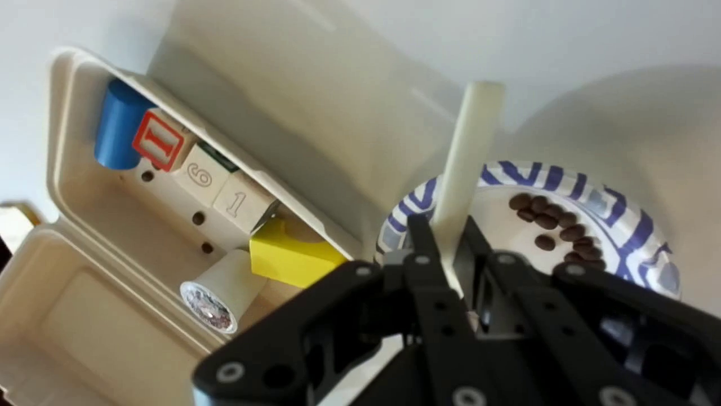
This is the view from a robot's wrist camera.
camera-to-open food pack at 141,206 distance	13.2 inches.
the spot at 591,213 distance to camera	8.0 inches.
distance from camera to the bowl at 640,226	7.0 inches.
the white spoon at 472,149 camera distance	5.8 inches.
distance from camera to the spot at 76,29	11.2 inches.
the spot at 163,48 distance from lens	10.4 inches.
